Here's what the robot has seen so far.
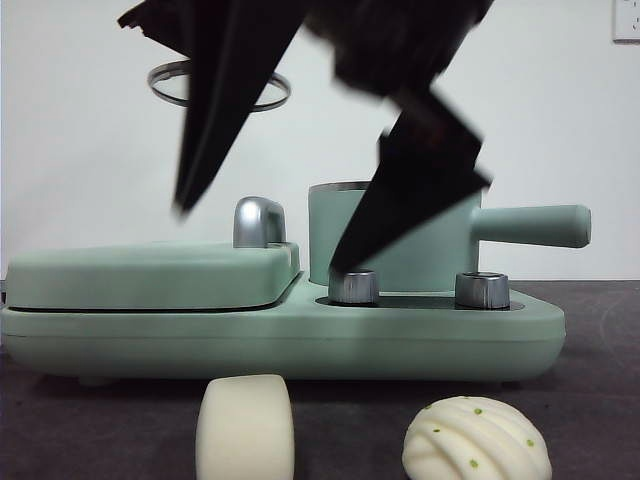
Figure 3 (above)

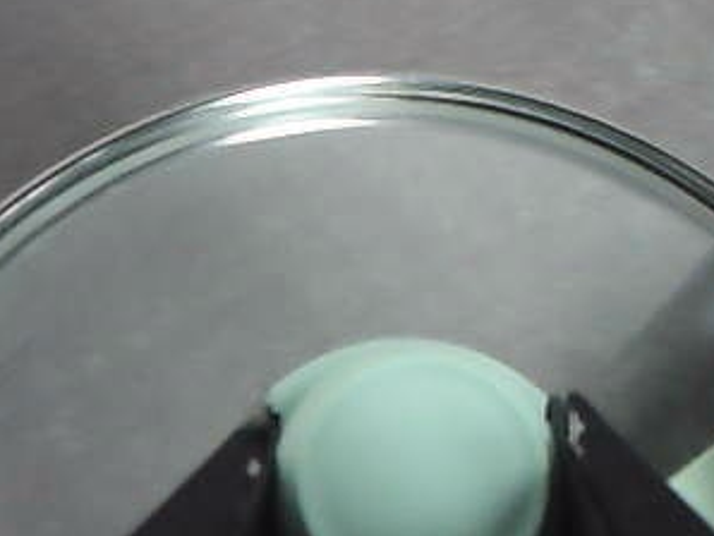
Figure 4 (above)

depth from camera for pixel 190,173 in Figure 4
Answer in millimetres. 175 mm
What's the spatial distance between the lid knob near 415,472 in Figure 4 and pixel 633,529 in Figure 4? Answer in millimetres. 23 mm
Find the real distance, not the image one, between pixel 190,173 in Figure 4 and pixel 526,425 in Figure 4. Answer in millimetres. 84 mm
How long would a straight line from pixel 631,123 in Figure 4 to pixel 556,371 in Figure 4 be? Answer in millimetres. 157 mm
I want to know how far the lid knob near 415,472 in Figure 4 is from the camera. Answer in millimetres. 107 mm
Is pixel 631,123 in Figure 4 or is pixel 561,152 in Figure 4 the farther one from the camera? Pixel 631,123 in Figure 4
